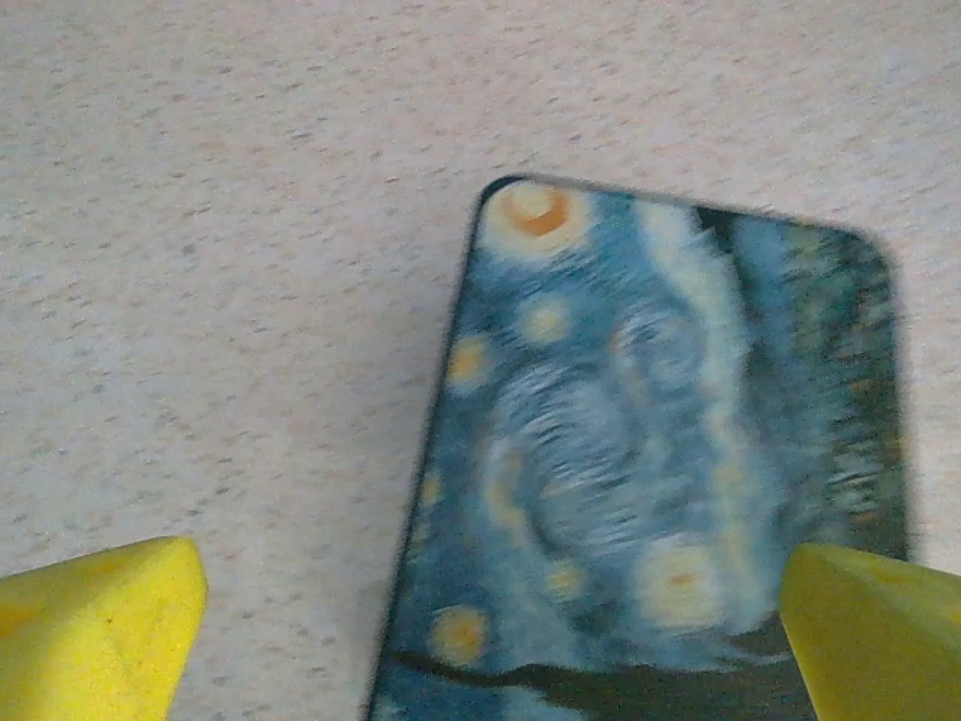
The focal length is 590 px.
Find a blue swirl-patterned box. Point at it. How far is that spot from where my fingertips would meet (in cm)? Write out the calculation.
Where the fingertips would meet: pixel (488, 574), depth ≈ 9.3 cm
Blue swirl-patterned box: pixel (661, 451), depth ≈ 15.3 cm
Ahead = object depth - fingertip depth = 15.3 - 9.3 = 6.0 cm
Right of the fingertips ≈ 4.6 cm
Down from the fingertips ≈ -1.0 cm
Straight-line distance = √(ahead² + right² + down²) = √(6.0² + 4.6² + (-1.0)²) = 7.6 cm
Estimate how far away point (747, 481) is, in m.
0.150
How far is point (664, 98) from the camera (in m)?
0.291
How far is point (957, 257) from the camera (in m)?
0.261
